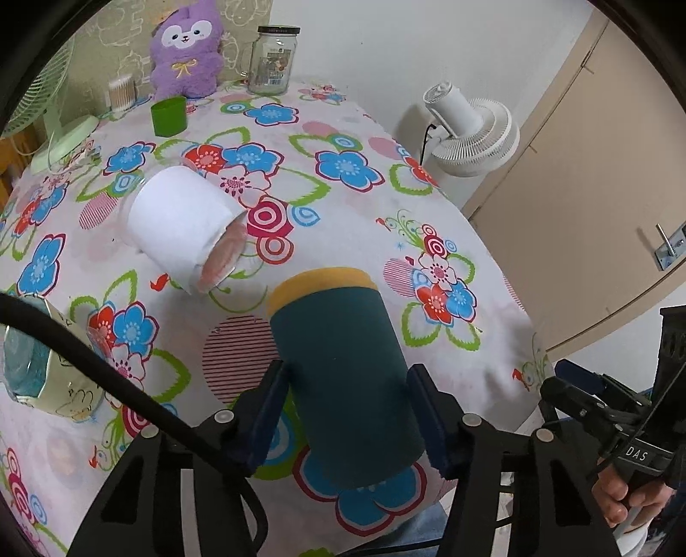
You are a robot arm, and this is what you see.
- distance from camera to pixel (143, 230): 123 mm
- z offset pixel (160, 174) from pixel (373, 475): 28 mm
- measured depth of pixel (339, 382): 104 mm
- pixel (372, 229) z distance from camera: 239 mm
